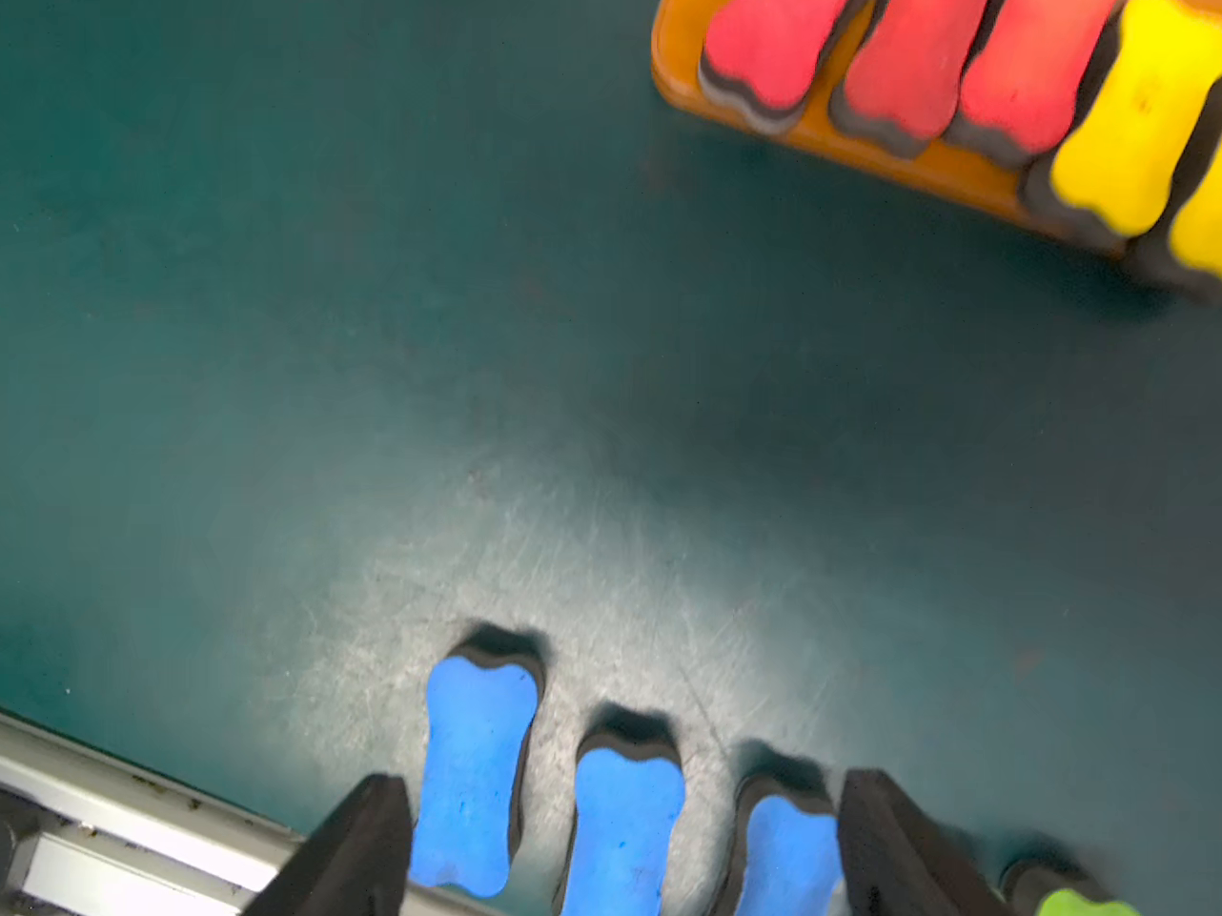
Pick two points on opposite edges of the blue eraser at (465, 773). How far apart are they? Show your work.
Physical span ≈ 3.2 cm
Opposite edges: (425, 767), (518, 783)
Apparent span = sqrt((518 - 425)^2 + (783 - 767)^2) = 94 px
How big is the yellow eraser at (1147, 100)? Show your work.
Physical span ≈ 7.2 cm
Opposite edges: (1094, 214), (1190, 8)
Apparent span = sqrt((1190 - 1094)^2 + (214 - 8)^2) = 227 px
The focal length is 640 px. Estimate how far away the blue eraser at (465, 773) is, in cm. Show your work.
Depth = focal length * physical span / apparent span = 640 * 3.2 / 94 = 21.8 cm
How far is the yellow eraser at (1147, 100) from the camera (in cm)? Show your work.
Depth = focal length * physical span / apparent span = 640 * 7.2 / 227 = 20.3 cm
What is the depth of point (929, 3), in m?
0.212
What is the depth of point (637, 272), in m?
0.241
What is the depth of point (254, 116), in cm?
24.5
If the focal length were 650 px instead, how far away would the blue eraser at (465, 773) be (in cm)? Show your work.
Depth = focal length * physical span / apparent span = 650 * 3.2 / 94 = 22.1 cm
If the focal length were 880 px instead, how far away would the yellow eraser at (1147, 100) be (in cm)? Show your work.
Depth = focal length * physical span / apparent span = 880 * 7.2 / 227 = 27.9 cm
